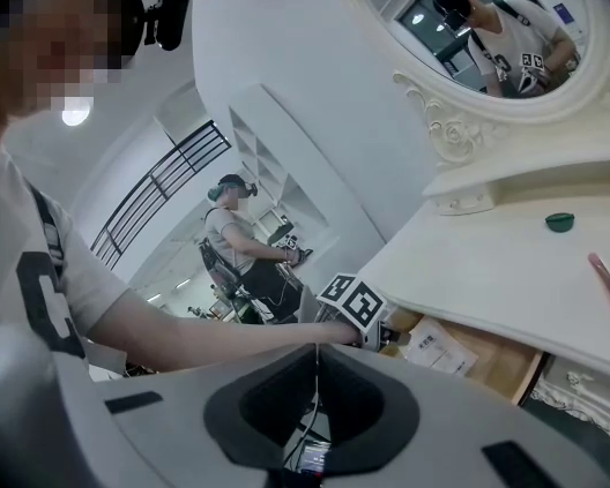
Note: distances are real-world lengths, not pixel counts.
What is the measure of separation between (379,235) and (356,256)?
0.728ft

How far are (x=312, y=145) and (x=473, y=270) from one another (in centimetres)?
106.7

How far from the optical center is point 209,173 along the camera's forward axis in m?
2.993

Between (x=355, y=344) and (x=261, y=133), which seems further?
(x=261, y=133)

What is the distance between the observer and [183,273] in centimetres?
372.2

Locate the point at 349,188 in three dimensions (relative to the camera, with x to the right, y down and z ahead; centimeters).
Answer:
(27.9, -35.7, 106.9)

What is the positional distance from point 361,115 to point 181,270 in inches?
180.01

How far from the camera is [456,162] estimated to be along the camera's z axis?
37.9 cm

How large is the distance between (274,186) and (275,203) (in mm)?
388

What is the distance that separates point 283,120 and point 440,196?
3.355 ft

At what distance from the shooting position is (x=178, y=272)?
369.8cm

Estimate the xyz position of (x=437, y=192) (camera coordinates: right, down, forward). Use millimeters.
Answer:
(350, -146, 387)

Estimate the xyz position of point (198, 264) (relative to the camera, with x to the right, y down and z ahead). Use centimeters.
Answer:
(-251.3, 45.3, 377.0)

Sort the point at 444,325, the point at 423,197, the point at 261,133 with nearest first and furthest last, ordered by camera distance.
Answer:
the point at 444,325 → the point at 423,197 → the point at 261,133

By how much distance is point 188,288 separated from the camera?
12.329ft

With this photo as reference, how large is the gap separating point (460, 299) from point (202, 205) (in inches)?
147.25

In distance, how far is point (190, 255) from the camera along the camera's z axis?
372.3 cm

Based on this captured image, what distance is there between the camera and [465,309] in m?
0.191

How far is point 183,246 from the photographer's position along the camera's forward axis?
366.9 cm

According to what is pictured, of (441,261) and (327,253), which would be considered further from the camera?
(327,253)

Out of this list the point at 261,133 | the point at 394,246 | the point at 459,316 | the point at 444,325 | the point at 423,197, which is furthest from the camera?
the point at 261,133

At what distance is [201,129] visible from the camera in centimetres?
306.3

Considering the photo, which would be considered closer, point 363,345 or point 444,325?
point 363,345
